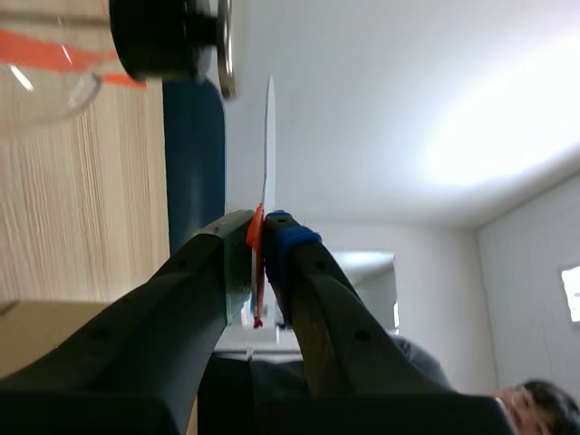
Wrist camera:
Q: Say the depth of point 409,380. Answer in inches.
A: 2.1 in
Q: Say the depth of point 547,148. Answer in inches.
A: 68.4 in
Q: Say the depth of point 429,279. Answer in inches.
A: 103.1 in
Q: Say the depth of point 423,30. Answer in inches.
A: 45.8 in
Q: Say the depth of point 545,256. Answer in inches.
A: 82.6 in
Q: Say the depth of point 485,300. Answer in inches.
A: 101.1 in
